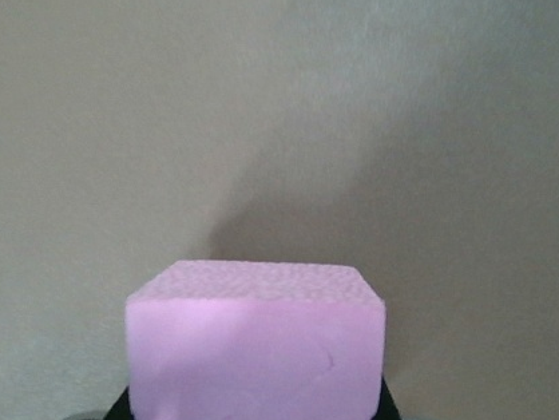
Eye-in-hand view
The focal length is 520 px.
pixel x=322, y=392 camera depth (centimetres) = 11.9
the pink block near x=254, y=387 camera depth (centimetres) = 11.9
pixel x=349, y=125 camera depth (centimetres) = 18.8
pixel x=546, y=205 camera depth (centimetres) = 18.7
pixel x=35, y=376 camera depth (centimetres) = 19.5
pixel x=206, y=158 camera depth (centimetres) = 19.0
